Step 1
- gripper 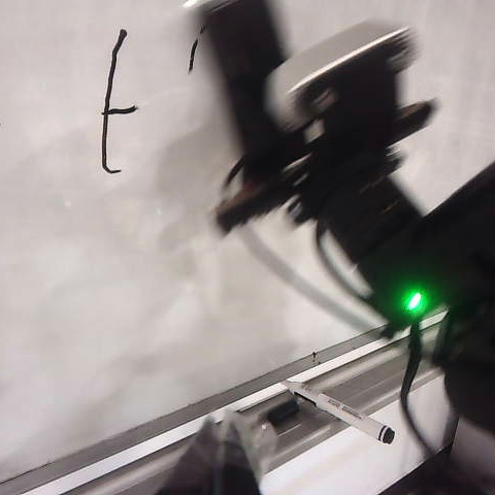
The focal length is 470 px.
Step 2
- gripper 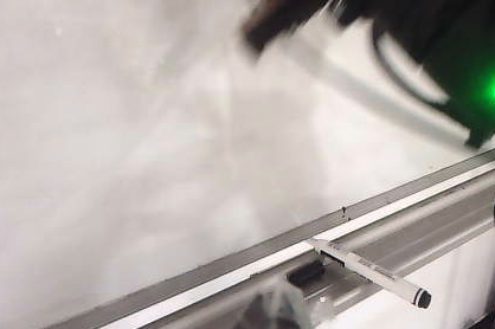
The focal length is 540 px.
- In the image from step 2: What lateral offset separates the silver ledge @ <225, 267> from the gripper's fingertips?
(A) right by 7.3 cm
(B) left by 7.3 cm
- B
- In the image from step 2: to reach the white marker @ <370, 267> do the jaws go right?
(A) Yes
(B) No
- A
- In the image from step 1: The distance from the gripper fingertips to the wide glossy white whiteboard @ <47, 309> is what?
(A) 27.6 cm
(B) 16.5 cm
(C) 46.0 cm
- A
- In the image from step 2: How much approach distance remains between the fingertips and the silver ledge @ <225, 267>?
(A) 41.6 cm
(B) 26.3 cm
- B
